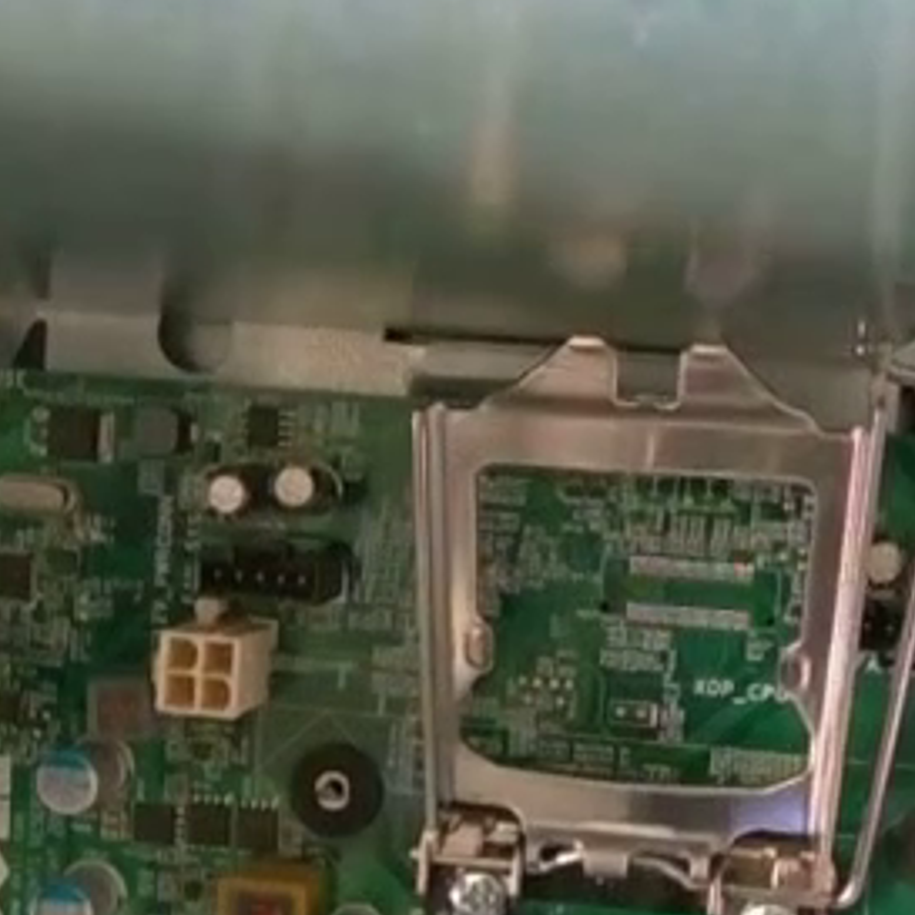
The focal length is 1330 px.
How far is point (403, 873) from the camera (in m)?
0.167
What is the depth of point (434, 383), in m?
0.170
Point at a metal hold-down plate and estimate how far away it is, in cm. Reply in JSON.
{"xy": [511, 822], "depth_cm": 16.1}
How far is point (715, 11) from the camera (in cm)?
4.2
